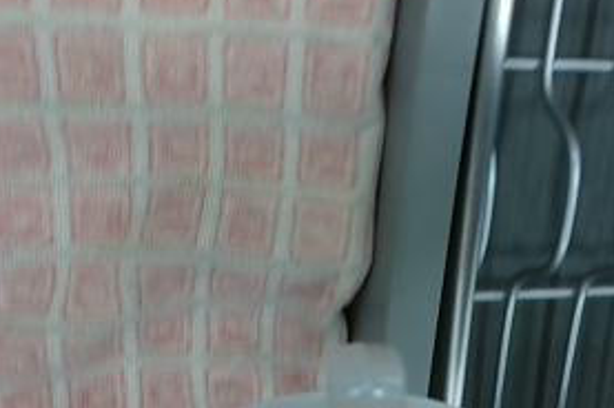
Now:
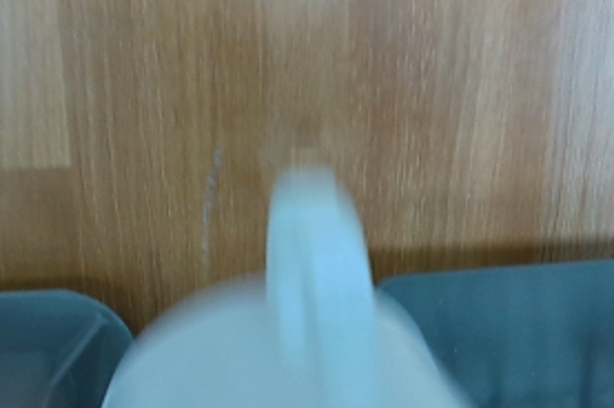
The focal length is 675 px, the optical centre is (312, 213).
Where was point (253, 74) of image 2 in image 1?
out of view
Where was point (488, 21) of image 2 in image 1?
out of view
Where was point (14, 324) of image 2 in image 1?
out of view
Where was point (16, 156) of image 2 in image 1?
out of view
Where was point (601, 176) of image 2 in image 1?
out of view
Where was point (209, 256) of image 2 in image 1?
out of view
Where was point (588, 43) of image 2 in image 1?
out of view
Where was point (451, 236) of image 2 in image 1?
out of view
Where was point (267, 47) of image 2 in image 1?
out of view
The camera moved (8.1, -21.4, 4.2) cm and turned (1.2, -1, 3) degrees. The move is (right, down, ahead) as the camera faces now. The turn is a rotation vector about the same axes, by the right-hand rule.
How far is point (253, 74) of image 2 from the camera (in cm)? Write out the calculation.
Match in image 1: out of view, so can't triangulate
Estimated depth ≈ 19.9 cm
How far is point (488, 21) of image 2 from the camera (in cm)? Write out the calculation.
Match in image 1: out of view, so can't triangulate
Estimated depth ≈ 20.6 cm
